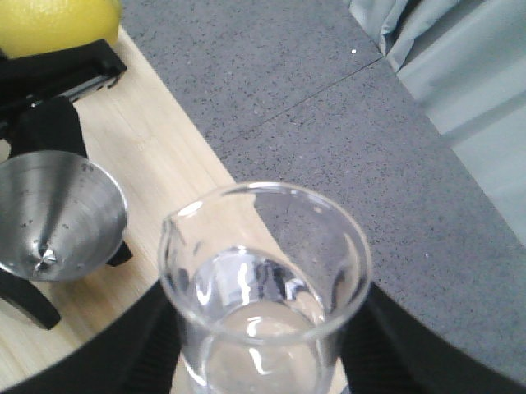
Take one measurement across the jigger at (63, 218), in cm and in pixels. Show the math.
True size ≈ 4.4 cm
Opposite edges: (63, 151), (63, 280)
Size in the image = 280 − 151 = 129 px
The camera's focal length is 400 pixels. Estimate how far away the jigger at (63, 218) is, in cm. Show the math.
Distance = focal length × true size ÷ size in the image = 400 × 4.4 ÷ 129 = 13.6 cm
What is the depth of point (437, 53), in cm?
48.7
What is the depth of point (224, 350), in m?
0.10
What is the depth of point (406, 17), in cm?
49.8
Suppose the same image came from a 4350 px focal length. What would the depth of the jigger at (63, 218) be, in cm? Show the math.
Distance = focal length × true size ÷ size in the image = 4350 × 4.4 ÷ 129 = 148.4 cm
